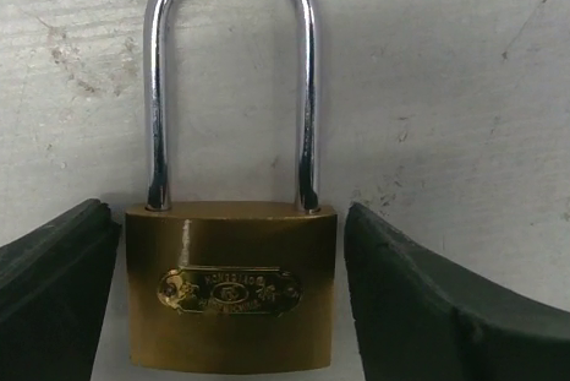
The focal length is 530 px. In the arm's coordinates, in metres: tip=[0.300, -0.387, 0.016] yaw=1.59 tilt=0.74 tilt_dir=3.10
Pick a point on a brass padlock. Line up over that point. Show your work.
Brass padlock: pixel (229, 259)
Where the gripper would land: (224, 212)
Offset right in the image ≈ 0.001 m
Offset up in the image ≈ -0.007 m
Image right, in the arm's axes = (cos(yaw), sin(yaw)) = (cos(1.59), sin(1.59)) = (-0.019, 1.000)
Image up, in the arm's axes = (-sin(yaw), cos(yaw)) = (-1.000, -0.019)
Move = offset right × image right + offset up × image up = 0.001 × (-0.019, 1.000) + (-0.007) × (-1.000, -0.019) = (0.007, 0.001) m
Goal = tip + move = (0.300, -0.387) + (0.007, 0.001) = (0.307, -0.386) m
Distance to move = √(0.007² + 0.001²) = 0.007 m
Lined up to begin with (within 0.02 m)? 0.007 < 0.02, so yes
